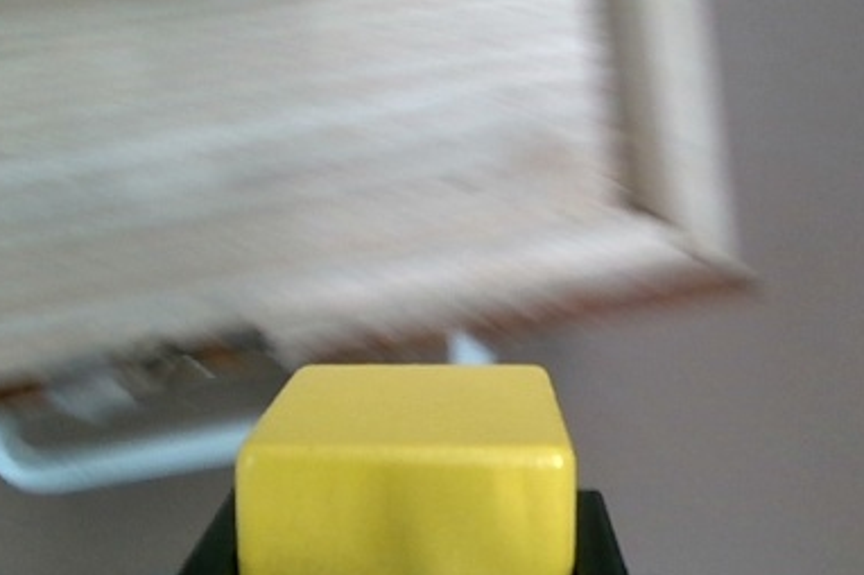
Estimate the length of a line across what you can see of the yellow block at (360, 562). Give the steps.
Actual size ≈ 5.1 cm
Endpoints: (240, 562), (573, 562)
Size in pixels = 573 - 240 = 333 px
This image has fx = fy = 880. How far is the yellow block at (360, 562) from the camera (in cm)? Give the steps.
Distance from the camera = focal length * actual size / size in pixels = 880 * 5.1 / 333 = 13.5 cm
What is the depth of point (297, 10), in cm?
32.1
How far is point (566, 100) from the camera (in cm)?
33.4
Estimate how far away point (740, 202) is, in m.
0.459
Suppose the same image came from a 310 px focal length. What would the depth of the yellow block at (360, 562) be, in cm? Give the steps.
Distance from the camera = focal length * actual size / size in pixels = 310 * 5.1 / 333 = 4.7 cm
